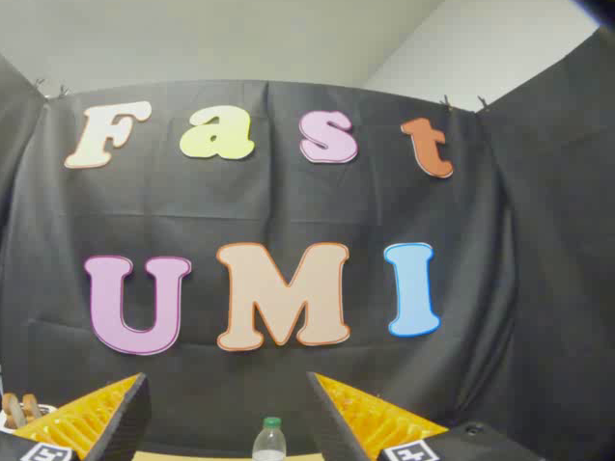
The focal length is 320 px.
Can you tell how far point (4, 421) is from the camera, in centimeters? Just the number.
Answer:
23.9
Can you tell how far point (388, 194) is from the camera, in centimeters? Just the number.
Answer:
97.4
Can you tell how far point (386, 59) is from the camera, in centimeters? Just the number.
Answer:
255.5
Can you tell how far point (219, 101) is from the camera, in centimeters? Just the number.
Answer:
98.6
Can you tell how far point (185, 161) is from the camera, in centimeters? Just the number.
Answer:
86.4
